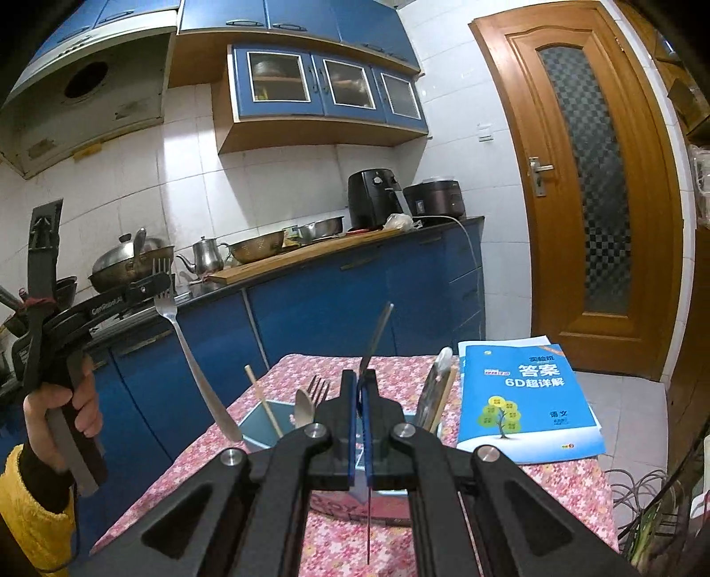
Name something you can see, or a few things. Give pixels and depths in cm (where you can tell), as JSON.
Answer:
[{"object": "table knife", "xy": [376, 335]}, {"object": "counter", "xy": [337, 262], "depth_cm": 79.8}, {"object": "fork", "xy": [189, 355]}]

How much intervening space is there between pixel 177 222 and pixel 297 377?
0.852m

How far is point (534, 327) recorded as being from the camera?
1.220 meters

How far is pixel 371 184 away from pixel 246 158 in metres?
0.580

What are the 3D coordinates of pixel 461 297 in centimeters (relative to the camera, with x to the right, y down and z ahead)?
(51.7, -5.7, 126.5)

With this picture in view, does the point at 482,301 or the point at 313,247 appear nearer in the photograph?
the point at 313,247

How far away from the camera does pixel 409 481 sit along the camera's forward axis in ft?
0.214

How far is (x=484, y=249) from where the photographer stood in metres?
1.367

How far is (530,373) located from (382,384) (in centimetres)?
25.3

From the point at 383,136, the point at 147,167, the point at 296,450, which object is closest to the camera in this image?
the point at 296,450

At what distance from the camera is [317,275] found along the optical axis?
0.761 metres

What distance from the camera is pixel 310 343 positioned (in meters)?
0.776

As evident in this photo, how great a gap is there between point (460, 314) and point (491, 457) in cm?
130.9

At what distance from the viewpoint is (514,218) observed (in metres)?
1.168

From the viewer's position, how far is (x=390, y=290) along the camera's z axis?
0.955 m

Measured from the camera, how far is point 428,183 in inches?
47.38

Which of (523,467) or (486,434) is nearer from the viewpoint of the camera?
(523,467)

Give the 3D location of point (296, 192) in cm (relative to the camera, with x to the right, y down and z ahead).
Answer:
(-28.2, -55.5, 120.2)
